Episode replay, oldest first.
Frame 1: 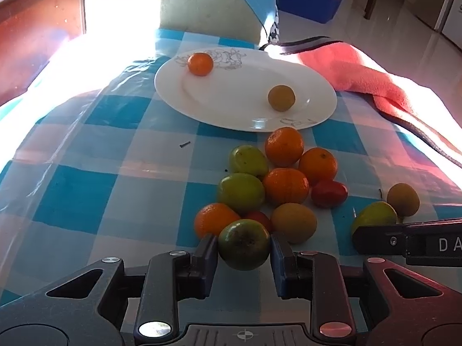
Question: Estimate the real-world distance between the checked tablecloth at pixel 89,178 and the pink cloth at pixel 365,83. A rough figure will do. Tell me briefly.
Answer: About 328 mm apart.

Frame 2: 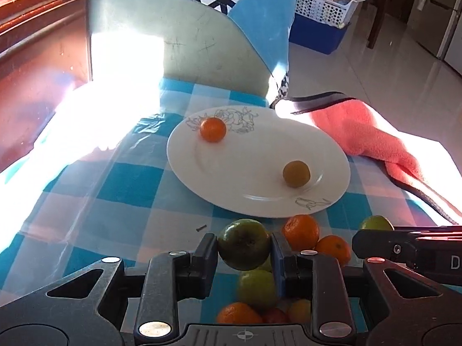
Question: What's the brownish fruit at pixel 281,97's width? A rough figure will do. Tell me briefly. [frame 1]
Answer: Looks like 28 mm.

